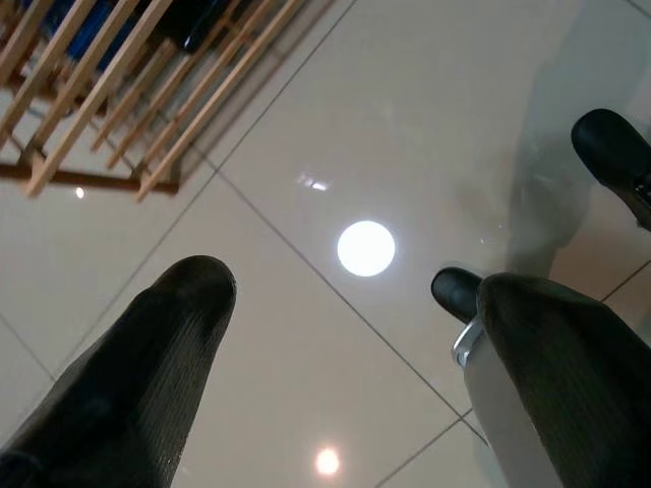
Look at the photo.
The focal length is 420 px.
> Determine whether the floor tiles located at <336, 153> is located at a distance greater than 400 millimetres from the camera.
Yes
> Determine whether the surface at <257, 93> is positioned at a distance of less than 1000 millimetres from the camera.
Yes
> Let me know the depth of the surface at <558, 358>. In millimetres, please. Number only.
70
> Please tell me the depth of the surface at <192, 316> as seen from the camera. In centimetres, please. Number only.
8
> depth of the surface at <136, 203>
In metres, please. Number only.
0.76
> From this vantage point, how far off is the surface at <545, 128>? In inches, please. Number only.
24
